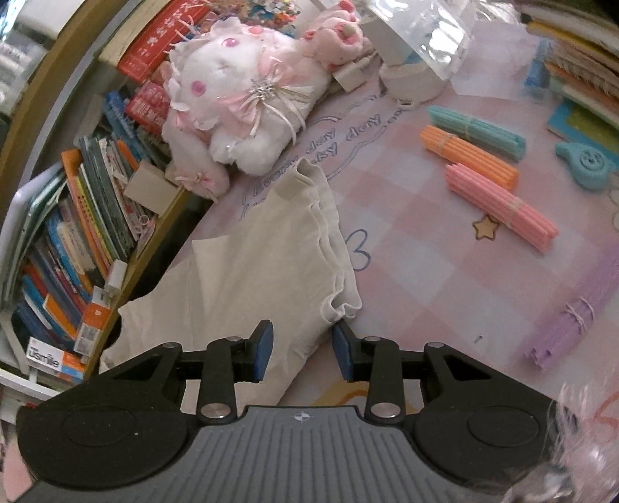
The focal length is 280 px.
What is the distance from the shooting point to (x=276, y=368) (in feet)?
0.506

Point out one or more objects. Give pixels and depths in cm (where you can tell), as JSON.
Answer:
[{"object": "pink-and-white plush toy", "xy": [240, 101], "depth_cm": 25.7}, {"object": "teal toy", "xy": [584, 163]}]

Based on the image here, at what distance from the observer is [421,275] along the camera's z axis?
0.484ft

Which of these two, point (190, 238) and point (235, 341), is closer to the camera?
point (235, 341)

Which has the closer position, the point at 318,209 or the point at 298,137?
the point at 318,209

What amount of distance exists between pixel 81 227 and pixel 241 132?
35.4 centimetres

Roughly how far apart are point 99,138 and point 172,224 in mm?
191

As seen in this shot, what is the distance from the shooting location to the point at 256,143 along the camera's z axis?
269mm

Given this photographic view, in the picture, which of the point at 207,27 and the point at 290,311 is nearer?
the point at 290,311

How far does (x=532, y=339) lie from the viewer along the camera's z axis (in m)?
0.094

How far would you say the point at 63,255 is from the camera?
386 mm

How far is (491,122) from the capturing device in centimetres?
14.6

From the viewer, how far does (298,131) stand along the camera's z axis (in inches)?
11.84

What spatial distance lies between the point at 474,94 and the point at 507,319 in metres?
0.164

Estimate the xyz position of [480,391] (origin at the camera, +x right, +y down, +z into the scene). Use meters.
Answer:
(0.045, 0.034, 0.056)

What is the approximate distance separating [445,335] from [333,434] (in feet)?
0.324

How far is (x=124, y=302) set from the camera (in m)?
0.420

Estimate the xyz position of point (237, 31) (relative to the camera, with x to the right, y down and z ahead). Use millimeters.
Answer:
(-67, -244, 238)
